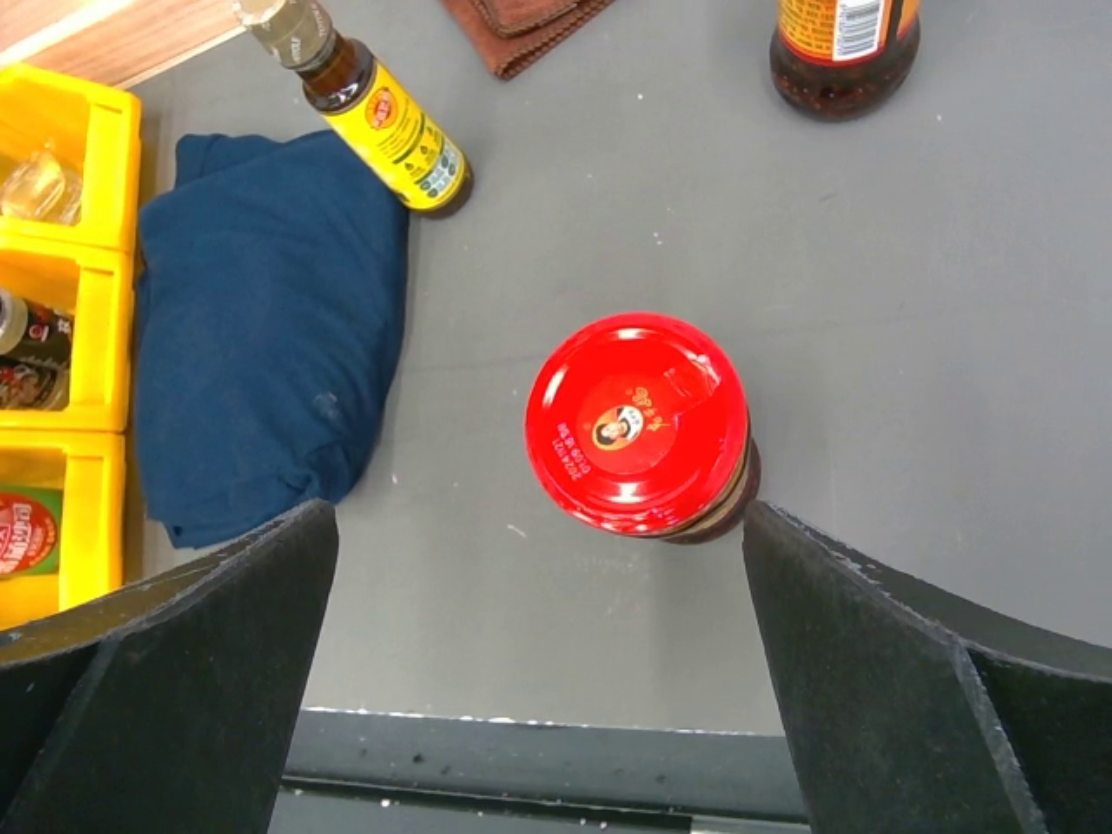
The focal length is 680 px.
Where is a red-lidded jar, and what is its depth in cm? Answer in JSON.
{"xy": [638, 442], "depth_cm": 19.5}
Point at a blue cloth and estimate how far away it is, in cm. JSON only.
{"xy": [271, 287], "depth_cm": 37.6}
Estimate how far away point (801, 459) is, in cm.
31.0
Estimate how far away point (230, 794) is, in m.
0.099
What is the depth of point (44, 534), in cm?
38.4
